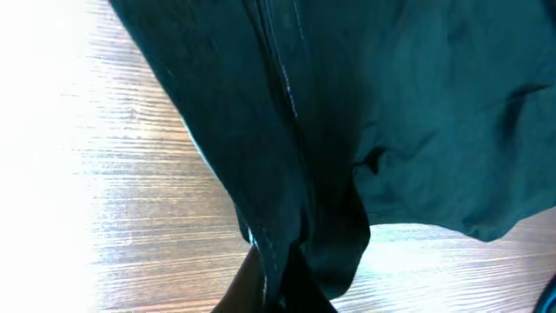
Tell me how far into the scene the spot at pixel (211,255) sits, measured from the camera.

213mm

Depth to the spot at pixel (471,21), please.

229mm

Quick one: depth of the spot at pixel (250,16)?

175mm

For this image, determine the depth of the spot at pixel (479,36).

236mm

